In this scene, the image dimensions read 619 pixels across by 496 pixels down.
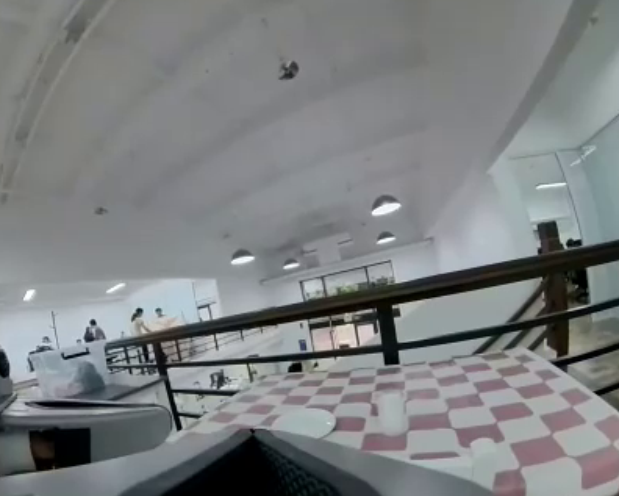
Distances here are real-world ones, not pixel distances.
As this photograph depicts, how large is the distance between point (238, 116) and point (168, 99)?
0.927 meters

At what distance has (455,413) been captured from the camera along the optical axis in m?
0.395

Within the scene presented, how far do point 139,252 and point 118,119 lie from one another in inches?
94.29

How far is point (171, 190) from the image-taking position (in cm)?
374.4

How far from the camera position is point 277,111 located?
3174 millimetres

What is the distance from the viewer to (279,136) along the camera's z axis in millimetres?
3614

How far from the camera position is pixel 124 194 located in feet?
10.808

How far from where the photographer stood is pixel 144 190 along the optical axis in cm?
344.7

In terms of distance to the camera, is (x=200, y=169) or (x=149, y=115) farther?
(x=200, y=169)

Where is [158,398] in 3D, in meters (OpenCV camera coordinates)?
(-0.821, 0.810, 0.950)

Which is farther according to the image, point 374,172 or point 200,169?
point 374,172

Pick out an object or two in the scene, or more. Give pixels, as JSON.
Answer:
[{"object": "cloth", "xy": [507, 420]}]

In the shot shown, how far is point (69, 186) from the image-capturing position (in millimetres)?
2518

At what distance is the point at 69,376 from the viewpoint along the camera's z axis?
0.750 m

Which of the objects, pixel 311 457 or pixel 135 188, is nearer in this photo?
pixel 311 457

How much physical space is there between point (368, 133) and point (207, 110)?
2.513 m

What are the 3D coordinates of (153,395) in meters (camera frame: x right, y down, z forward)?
(-0.841, 0.784, 0.939)

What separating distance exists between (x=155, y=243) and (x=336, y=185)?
3860 millimetres
